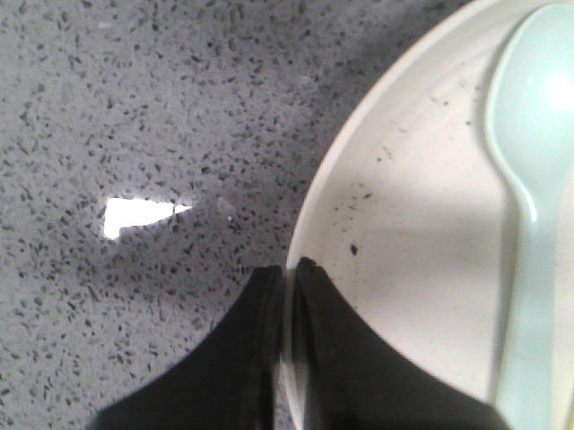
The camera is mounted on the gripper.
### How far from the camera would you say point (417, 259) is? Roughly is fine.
15cm

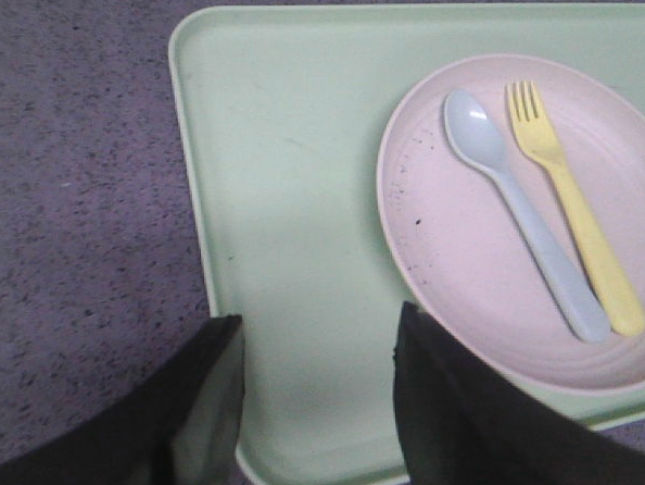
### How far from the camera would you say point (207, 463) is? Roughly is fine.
9cm

